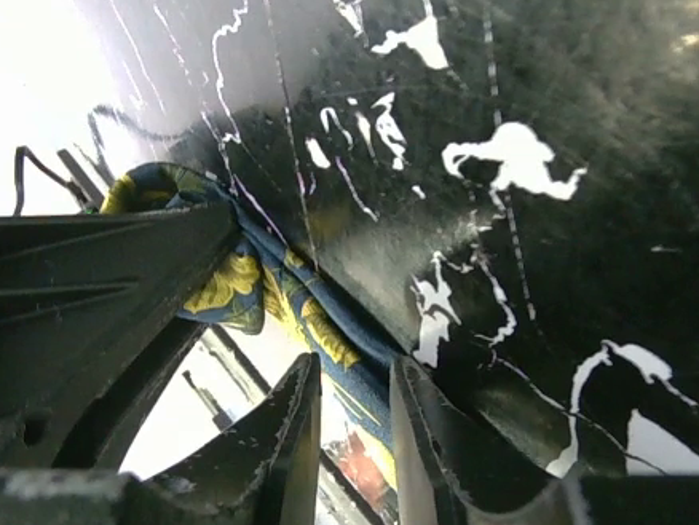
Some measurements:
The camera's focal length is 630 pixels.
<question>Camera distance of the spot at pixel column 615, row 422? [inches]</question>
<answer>About 3.5 inches from the camera.</answer>
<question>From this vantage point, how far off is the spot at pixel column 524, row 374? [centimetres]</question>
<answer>Its depth is about 10.5 centimetres.</answer>
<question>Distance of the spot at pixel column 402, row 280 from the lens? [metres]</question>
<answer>It's 0.124 metres away.</answer>
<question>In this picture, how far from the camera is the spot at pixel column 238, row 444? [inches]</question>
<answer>Maybe 3.5 inches.</answer>
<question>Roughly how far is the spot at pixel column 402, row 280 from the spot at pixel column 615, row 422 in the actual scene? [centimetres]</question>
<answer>Close to 4.9 centimetres.</answer>
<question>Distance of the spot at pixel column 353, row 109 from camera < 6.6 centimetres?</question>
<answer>Nope</answer>
